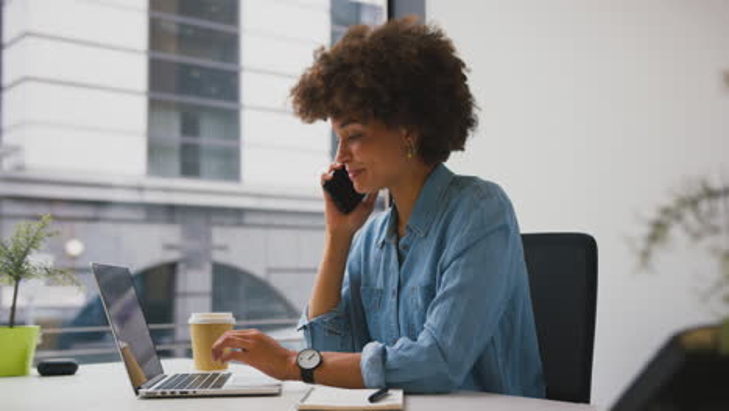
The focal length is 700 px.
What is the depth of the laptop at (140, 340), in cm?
120.2
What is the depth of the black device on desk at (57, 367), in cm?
148.3
